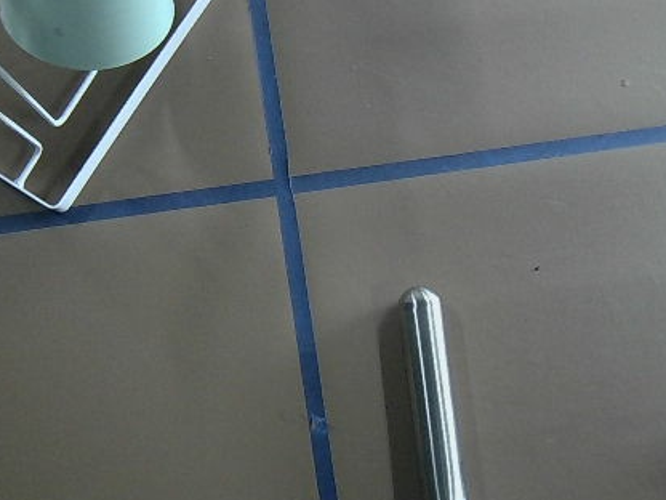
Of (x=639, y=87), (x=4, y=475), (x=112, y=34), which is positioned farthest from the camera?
(x=639, y=87)

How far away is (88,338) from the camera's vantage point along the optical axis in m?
0.407

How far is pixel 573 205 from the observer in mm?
424

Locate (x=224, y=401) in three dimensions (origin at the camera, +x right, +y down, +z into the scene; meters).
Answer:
(-0.059, 0.083, 0.406)

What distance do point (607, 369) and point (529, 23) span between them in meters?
0.204

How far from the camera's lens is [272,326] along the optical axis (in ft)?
1.348

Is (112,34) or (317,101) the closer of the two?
(112,34)

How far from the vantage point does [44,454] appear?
0.399 m

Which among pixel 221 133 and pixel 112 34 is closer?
pixel 112 34

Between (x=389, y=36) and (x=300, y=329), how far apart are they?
0.175 meters

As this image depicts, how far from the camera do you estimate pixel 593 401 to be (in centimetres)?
41.3

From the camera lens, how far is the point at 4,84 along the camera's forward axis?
0.417m

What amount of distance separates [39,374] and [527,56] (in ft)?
1.069

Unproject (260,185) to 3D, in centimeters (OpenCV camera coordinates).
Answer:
(-4.1, -3.6, 41.9)

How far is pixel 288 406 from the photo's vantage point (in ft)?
1.334

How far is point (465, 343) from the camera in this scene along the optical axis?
41.3cm

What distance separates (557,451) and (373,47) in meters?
0.250

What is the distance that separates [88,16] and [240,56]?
12.8 cm

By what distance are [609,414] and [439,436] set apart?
0.101 metres

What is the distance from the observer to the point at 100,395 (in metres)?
0.404

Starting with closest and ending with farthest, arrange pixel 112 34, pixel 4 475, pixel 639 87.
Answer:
pixel 112 34 → pixel 4 475 → pixel 639 87

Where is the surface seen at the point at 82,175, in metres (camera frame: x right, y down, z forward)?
(-0.136, -0.040, 0.410)

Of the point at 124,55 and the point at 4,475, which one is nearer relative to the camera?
the point at 124,55
